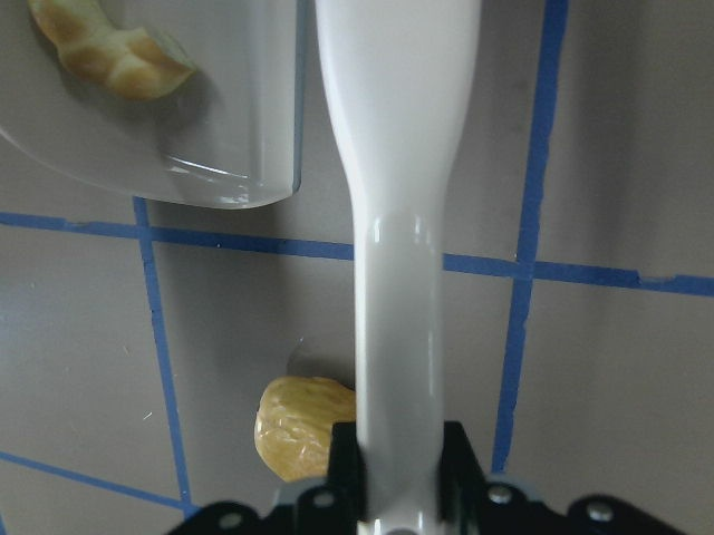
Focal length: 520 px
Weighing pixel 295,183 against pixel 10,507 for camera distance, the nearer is pixel 295,183.
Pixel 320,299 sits 318 mm from the camera.
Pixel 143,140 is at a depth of 310 mm.
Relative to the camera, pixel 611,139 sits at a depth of 239 mm.
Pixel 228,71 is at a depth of 282 mm.
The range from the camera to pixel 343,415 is 299 mm.
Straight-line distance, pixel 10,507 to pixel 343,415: 431 mm.
